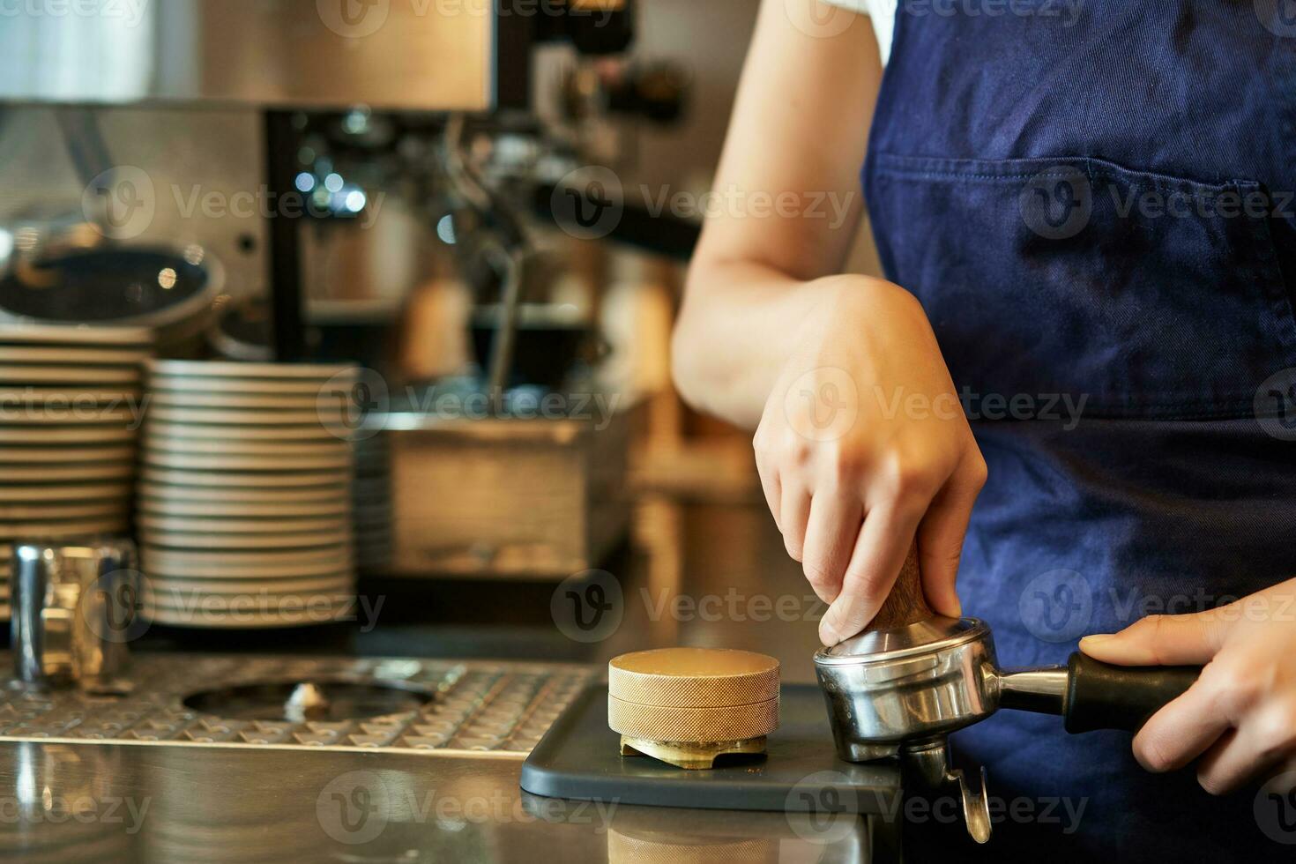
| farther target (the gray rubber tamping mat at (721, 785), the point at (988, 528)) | the point at (988, 528) |
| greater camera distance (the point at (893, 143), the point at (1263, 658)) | the point at (893, 143) |
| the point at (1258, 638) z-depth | 67 cm |
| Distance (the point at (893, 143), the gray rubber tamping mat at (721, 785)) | 31 cm |
